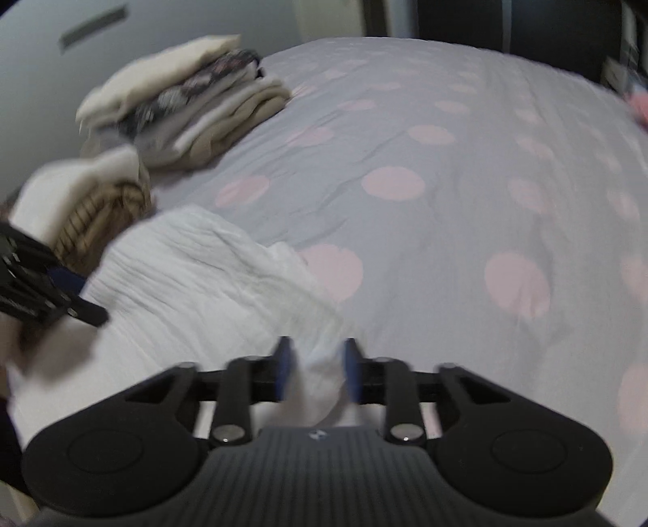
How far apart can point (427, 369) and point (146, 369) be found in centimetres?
18.6

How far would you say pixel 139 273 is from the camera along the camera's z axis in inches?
7.61

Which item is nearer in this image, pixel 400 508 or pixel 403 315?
pixel 400 508

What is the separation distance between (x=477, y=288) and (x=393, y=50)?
0.894 meters

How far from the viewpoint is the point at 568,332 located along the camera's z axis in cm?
17.9

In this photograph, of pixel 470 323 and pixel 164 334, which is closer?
pixel 164 334

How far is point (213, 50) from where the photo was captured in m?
0.395

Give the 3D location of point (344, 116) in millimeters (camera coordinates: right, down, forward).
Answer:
(43, -257, 441)

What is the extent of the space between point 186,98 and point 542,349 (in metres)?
0.516

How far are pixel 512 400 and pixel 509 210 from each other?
274 mm

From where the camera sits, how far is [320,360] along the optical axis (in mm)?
151

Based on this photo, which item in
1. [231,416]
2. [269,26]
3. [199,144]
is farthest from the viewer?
[269,26]

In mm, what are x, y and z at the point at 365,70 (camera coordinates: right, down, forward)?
(116, -491, 601)

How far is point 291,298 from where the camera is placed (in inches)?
6.36

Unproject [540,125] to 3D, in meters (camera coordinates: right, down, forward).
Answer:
(0.389, -0.264, 0.374)

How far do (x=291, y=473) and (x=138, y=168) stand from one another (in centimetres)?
41.6

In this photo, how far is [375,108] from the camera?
44.8 centimetres

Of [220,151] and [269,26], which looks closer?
[220,151]

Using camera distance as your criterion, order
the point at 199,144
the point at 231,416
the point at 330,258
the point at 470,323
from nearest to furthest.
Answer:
the point at 231,416 < the point at 470,323 < the point at 330,258 < the point at 199,144

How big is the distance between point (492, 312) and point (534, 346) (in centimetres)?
4.5

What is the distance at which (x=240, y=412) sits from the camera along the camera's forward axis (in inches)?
2.58

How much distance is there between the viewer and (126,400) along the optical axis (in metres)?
0.064

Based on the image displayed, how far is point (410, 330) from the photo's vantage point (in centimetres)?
21.1
